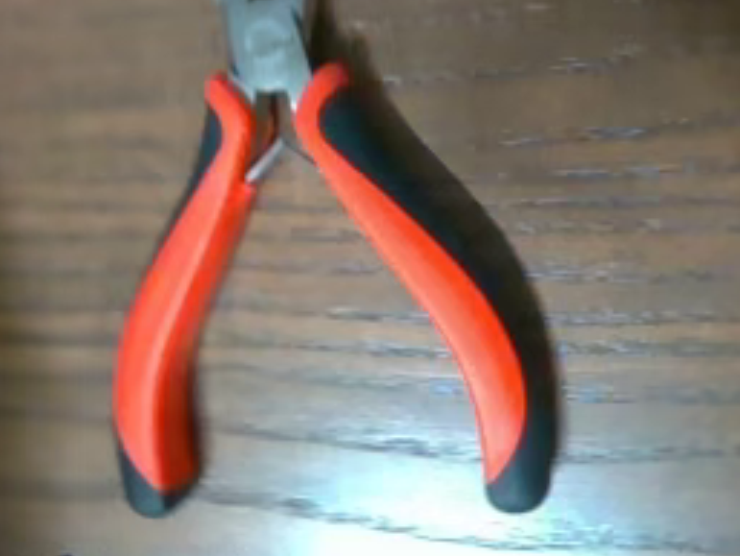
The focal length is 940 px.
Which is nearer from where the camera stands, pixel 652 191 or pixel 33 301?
pixel 652 191

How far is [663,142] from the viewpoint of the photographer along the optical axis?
0.149 m

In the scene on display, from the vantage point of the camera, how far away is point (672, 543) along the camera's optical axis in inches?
6.21

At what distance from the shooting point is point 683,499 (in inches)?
6.14

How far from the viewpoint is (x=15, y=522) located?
20.0 centimetres

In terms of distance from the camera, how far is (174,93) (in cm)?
17.4

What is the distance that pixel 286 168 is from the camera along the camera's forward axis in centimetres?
17.0

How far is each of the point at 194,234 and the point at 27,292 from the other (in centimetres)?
4.4

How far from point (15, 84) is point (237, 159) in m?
0.051

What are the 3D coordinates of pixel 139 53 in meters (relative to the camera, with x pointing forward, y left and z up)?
(0.175, 0.041, 0.040)

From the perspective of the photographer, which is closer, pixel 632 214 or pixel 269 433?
pixel 632 214

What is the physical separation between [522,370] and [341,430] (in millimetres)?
38

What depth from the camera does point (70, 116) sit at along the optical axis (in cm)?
18.1

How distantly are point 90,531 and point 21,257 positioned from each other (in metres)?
0.057

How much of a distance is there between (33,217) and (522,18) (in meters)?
0.100

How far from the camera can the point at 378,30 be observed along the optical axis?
0.528 feet

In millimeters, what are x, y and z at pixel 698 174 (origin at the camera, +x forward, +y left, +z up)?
(148, -53, 17)

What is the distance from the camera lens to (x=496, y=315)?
0.156 meters

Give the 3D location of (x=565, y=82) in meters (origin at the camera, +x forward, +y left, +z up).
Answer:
(0.152, -0.032, 0.032)

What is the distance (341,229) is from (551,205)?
0.124 feet

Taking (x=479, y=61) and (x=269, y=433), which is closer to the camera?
(x=479, y=61)
